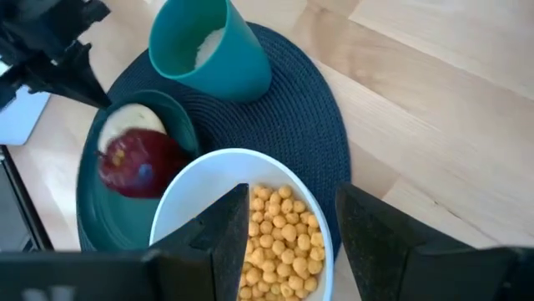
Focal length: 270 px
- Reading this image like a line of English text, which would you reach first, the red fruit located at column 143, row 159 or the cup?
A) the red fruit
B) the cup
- A
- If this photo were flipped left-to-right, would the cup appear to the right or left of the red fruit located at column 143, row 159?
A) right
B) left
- B
